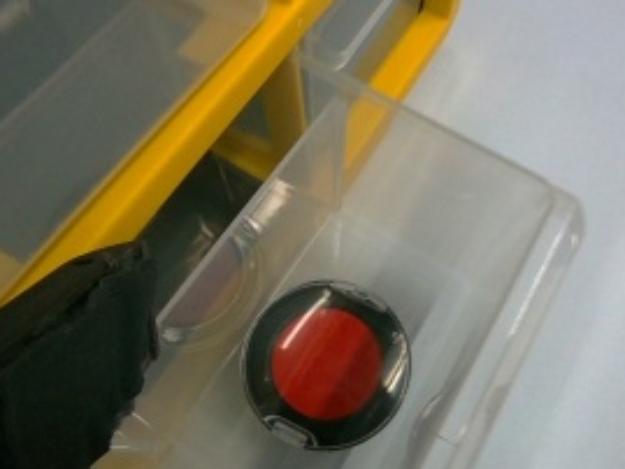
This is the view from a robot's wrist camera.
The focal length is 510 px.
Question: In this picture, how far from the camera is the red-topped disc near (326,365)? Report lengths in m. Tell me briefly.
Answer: I'd say 0.181 meters.

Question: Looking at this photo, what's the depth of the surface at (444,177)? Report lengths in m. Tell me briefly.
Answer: I'd say 0.154 meters.

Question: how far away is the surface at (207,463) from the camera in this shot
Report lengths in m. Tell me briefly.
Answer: The surface at (207,463) sits about 0.202 meters away.

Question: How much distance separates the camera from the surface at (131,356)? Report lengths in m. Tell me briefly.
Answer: Somewhere near 0.083 meters.

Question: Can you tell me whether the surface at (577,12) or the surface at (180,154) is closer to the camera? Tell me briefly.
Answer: The surface at (180,154) is nearer the lens.

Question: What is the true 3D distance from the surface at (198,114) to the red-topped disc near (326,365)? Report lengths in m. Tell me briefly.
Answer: 0.099 meters

